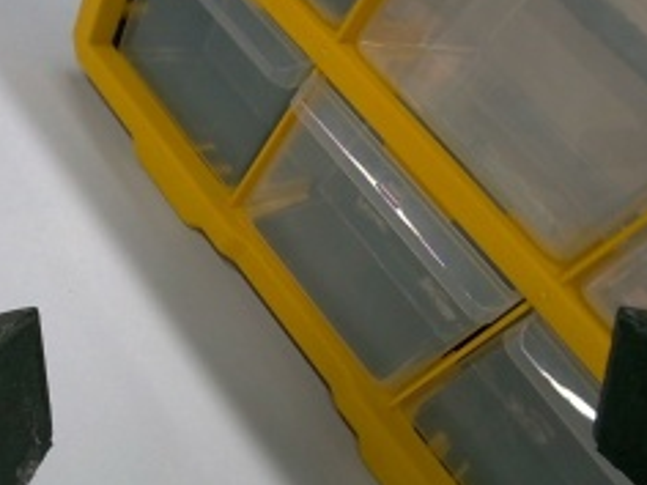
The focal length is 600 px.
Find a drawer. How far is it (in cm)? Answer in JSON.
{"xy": [404, 286], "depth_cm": 24.5}
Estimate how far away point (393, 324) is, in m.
0.253
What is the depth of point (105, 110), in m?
0.329
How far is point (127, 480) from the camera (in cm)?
21.3
